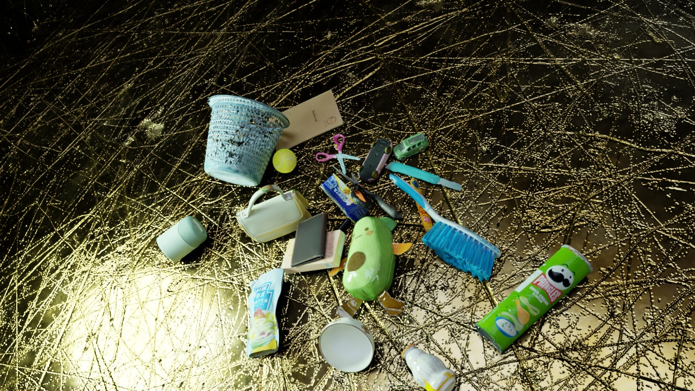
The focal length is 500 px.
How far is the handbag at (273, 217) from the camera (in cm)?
119.9
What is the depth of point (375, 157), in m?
1.244
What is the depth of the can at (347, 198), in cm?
121.1
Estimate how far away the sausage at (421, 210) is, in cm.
116.0
